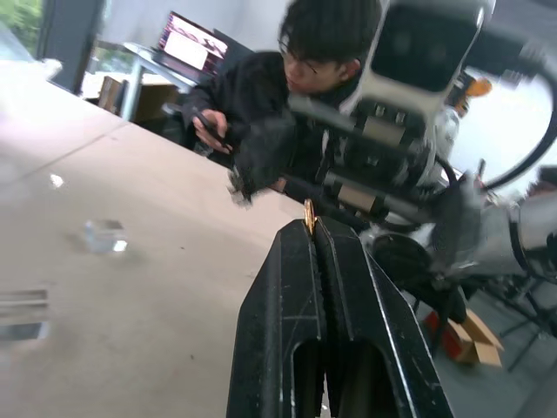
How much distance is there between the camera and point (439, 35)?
0.490 ft

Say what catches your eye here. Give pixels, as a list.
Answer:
- person [285, 93]

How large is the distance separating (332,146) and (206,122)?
0.726 metres

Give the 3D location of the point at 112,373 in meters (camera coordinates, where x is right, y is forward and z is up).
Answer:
(-0.111, 0.228, -0.110)

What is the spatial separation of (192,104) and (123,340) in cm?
74.2

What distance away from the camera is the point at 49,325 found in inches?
9.18

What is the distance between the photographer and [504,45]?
154 mm

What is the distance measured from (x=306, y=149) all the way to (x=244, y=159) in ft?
0.121

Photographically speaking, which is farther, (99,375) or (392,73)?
(99,375)

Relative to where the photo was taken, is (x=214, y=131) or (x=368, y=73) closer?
(x=368, y=73)

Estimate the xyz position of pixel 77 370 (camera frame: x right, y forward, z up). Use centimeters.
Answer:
(-12.8, 21.9, -10.4)

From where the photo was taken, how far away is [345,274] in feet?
0.217

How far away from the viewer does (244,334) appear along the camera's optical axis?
2.37 inches

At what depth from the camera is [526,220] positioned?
0.285 m

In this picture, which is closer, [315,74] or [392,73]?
[392,73]

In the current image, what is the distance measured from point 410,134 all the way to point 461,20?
0.049 meters

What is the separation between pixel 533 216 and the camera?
0.927ft

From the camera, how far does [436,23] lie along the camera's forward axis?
0.147 m
